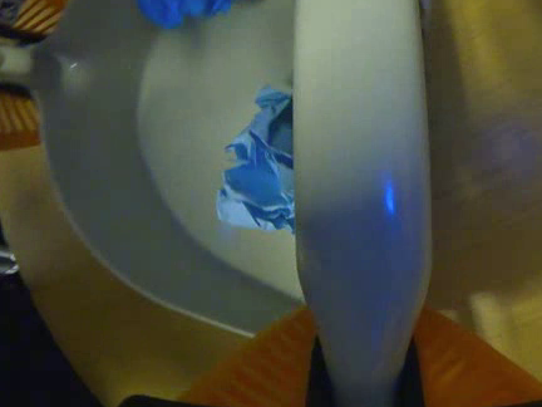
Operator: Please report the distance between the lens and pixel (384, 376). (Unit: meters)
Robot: 0.095
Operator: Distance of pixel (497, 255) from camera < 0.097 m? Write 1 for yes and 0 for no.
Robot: 0
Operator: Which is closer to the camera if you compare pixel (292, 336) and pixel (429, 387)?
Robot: pixel (429, 387)
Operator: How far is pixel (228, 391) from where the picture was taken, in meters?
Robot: 0.094
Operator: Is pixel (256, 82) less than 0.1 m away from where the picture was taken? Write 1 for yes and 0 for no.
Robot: 0
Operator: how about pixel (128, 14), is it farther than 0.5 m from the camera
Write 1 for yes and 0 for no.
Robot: 0
